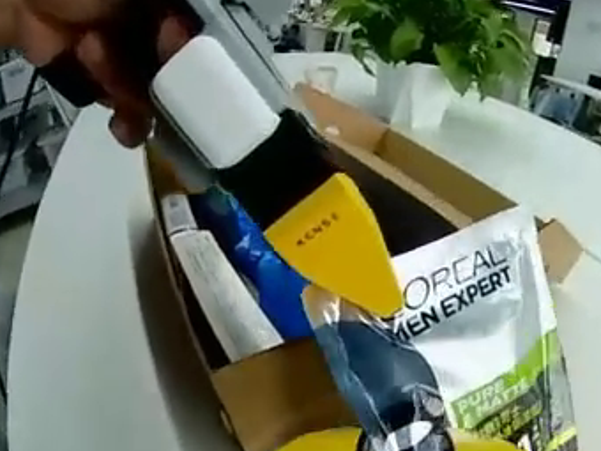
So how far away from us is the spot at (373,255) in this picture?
Around 101 millimeters
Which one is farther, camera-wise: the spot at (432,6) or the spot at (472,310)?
The spot at (432,6)
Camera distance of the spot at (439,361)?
Around 115 millimeters
